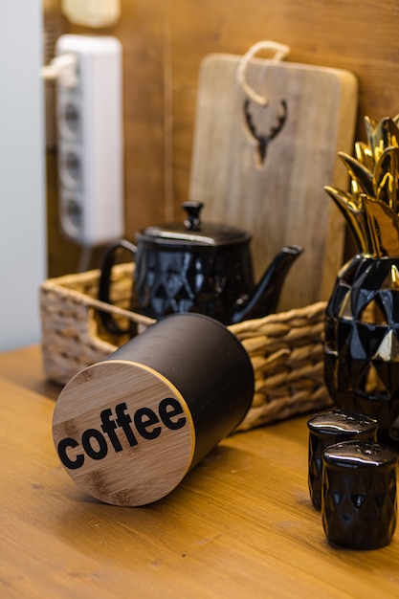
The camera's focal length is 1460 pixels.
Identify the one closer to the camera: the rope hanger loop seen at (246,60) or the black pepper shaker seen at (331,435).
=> The black pepper shaker is nearer.
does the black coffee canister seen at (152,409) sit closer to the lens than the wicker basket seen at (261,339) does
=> Yes
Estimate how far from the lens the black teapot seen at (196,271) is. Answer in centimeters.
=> Somewhere near 142.6 cm.
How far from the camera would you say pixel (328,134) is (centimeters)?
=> Close to 149.7 cm.
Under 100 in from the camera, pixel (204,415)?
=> Yes
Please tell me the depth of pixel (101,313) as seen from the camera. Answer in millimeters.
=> About 1504 mm from the camera.
